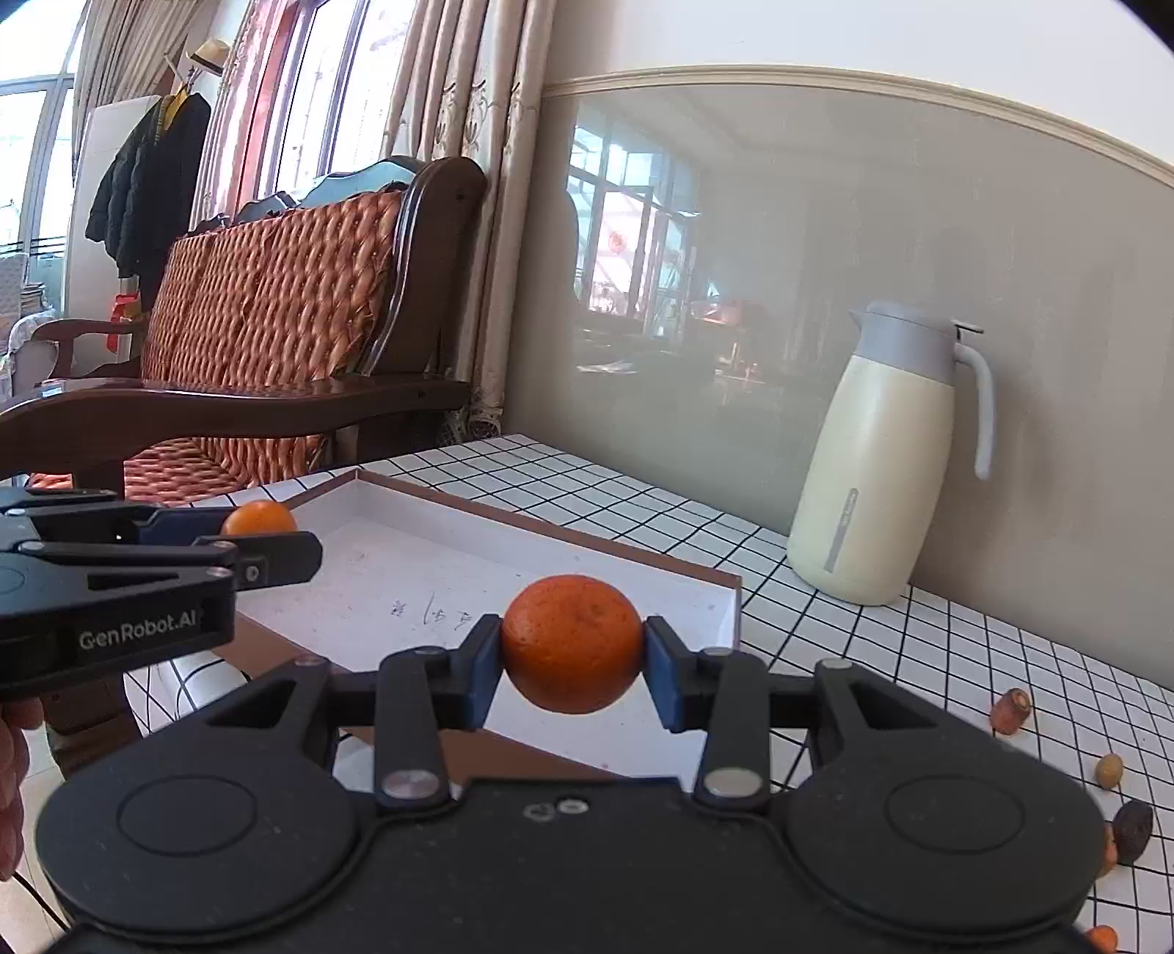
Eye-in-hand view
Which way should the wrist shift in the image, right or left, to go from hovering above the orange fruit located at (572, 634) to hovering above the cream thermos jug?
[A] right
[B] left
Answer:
A
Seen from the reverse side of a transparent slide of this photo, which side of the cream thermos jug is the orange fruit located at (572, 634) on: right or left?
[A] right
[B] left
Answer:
A
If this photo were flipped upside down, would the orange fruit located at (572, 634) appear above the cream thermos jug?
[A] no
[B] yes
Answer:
B
